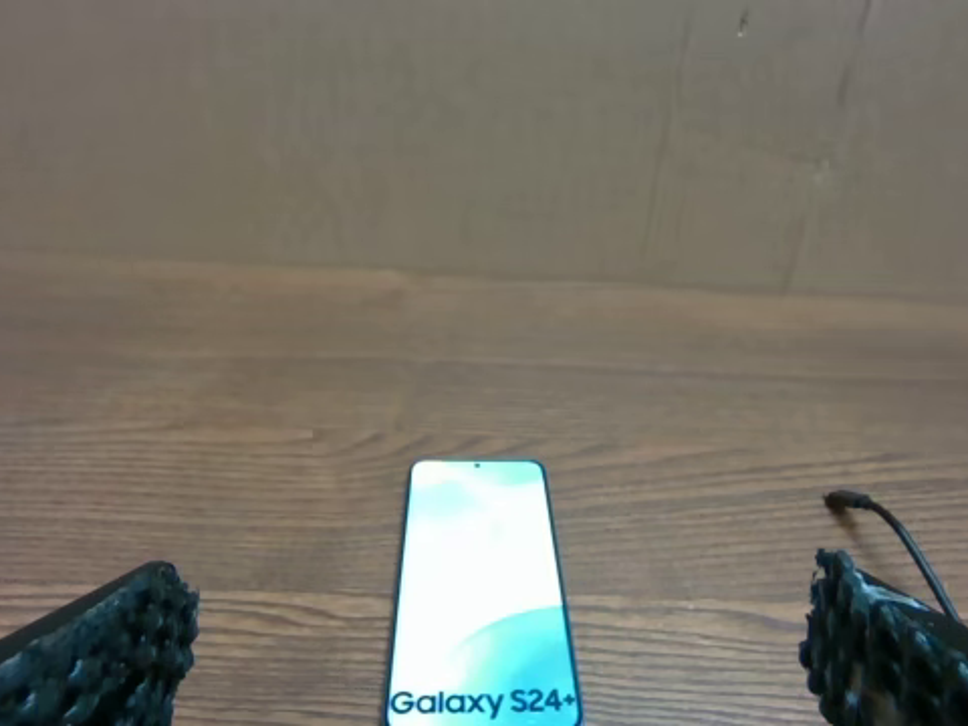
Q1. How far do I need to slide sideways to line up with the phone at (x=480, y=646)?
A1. left 1.1 cm

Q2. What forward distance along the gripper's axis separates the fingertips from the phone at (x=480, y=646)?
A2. 11.9 cm

